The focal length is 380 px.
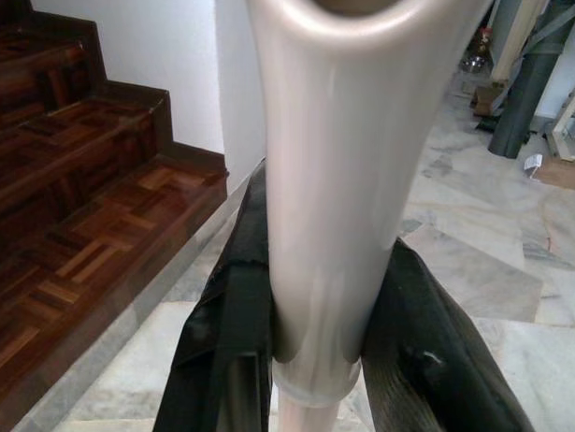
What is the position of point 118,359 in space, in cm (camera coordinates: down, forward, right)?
(34.2, 89.8, -40.3)

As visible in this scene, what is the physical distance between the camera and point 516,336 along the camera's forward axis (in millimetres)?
1002

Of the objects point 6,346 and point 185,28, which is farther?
point 185,28

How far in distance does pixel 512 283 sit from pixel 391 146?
4.254 ft

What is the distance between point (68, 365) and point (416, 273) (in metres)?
0.907

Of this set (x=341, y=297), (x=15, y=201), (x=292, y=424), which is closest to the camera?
(x=341, y=297)

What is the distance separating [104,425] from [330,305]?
0.925 metres

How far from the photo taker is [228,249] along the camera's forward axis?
0.075m

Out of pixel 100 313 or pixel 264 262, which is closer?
pixel 264 262

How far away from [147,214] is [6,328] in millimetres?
398

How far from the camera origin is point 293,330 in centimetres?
7.3

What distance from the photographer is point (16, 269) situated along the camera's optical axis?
2.809ft

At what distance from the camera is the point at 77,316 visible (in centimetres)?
79.2

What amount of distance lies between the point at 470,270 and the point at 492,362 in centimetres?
126.4

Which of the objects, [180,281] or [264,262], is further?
[180,281]

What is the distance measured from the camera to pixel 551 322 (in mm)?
1044

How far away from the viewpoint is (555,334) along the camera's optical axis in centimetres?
101.1

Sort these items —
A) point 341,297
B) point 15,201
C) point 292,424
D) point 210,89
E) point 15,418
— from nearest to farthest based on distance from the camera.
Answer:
point 341,297
point 292,424
point 15,418
point 15,201
point 210,89

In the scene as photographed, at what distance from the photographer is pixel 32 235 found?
913 millimetres

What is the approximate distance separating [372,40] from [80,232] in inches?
41.17

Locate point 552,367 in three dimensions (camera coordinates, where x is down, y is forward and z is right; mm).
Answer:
(375, 933, 653)

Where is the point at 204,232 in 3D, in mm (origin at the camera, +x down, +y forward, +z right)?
(50, 1174, -257)

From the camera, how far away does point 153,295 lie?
38.83 inches
